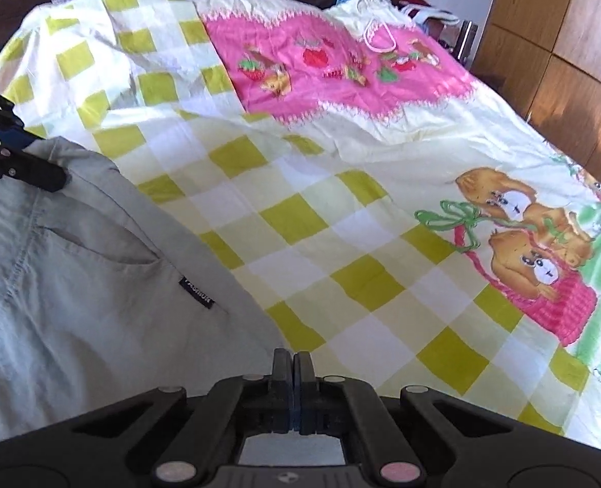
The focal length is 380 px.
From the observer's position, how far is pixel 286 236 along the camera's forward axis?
1.302 feet

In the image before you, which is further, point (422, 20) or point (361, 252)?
point (422, 20)

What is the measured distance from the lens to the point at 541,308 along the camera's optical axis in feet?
1.27

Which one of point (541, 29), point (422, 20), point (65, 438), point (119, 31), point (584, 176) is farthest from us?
point (541, 29)

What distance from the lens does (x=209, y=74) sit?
59.0cm

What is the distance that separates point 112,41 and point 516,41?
6.684ft

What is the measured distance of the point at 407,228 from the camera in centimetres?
44.4

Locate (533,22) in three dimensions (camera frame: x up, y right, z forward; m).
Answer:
(1.208, 1.251, 1.514)

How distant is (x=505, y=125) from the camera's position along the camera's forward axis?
32.32 inches

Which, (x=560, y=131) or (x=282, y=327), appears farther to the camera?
(x=560, y=131)

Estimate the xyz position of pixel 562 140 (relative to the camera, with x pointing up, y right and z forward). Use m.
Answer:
(0.577, 1.401, 1.647)

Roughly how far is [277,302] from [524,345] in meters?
0.26

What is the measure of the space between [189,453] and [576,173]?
1018 mm

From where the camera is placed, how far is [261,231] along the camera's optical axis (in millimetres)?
395

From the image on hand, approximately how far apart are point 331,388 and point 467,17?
2171mm

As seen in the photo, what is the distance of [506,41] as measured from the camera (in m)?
1.69

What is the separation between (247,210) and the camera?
414mm

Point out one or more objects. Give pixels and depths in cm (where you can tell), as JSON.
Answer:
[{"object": "pants", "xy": [79, 304]}, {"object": "bedsheet", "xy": [309, 200], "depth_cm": 44.1}]
